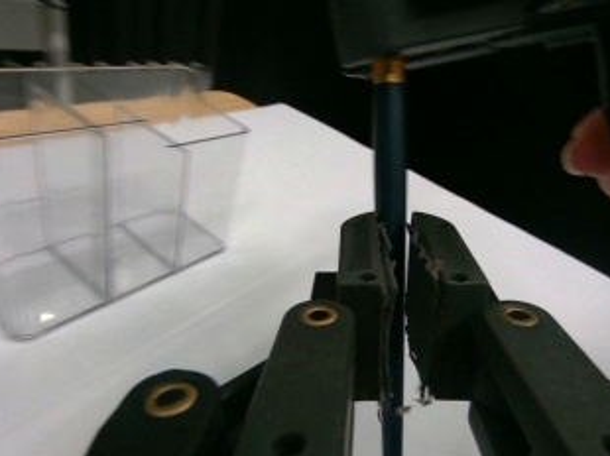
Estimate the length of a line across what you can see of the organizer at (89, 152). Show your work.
Actual span ≈ 12.1 cm
Edges: (89, 67), (94, 308)
Apparent span = √((94 − 89)² + (308 − 67)²) = 241 px
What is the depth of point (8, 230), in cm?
16.3
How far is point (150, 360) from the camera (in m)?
0.20
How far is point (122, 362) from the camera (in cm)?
20.0
